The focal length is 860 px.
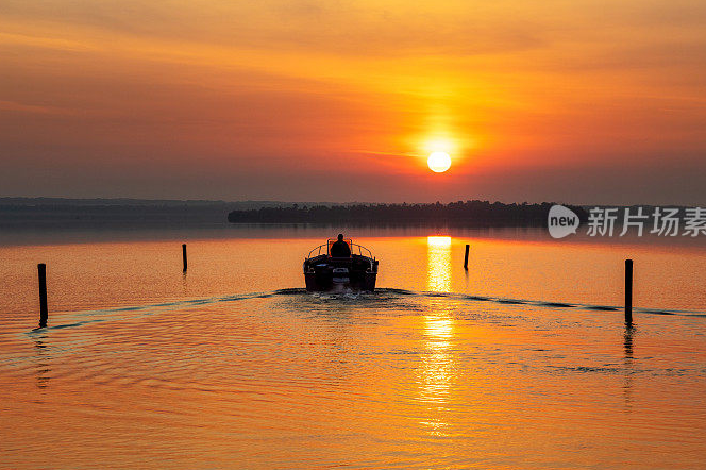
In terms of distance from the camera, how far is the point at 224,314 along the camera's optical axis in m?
37.7

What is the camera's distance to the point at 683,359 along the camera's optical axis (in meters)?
25.3

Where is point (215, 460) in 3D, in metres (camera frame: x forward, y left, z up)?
(14.23, 2.28, -3.74)

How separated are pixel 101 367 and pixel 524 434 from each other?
12.4 m

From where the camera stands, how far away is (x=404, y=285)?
57.3m

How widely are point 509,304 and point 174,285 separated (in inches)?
917

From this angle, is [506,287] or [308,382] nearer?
[308,382]

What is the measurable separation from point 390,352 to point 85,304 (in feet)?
69.0

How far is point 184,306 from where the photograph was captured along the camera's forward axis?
40702 mm

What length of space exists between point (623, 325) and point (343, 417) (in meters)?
19.9

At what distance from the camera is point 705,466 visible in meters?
13.9

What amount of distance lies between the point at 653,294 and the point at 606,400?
33512 millimetres

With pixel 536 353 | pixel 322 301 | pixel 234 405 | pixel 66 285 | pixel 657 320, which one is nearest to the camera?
pixel 234 405

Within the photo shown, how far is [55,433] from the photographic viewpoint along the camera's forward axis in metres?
16.1

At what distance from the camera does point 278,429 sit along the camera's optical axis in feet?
53.8

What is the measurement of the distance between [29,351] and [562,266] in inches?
2244

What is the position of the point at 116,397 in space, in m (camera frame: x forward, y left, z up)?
(19.28, 5.30, -3.64)

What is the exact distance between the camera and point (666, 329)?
3308 cm

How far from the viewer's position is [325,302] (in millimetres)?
43411

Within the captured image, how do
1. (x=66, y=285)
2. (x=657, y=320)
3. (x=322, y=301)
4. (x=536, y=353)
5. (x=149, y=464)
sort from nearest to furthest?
1. (x=149, y=464)
2. (x=536, y=353)
3. (x=657, y=320)
4. (x=322, y=301)
5. (x=66, y=285)

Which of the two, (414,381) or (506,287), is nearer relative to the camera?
(414,381)

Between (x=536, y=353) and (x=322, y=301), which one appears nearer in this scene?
(x=536, y=353)

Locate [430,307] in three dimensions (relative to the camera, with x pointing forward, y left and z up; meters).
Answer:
(40.97, -3.69, -3.49)
